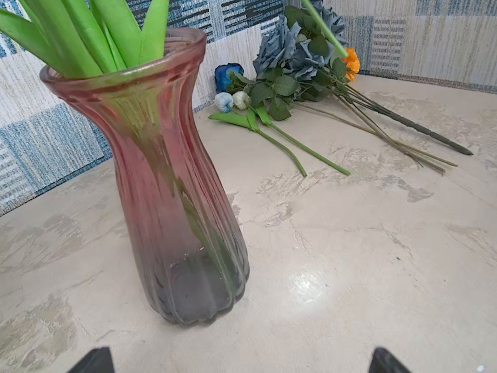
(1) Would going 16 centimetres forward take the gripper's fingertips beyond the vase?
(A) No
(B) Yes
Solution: (B) Yes
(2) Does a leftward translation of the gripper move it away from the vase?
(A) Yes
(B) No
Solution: (B) No
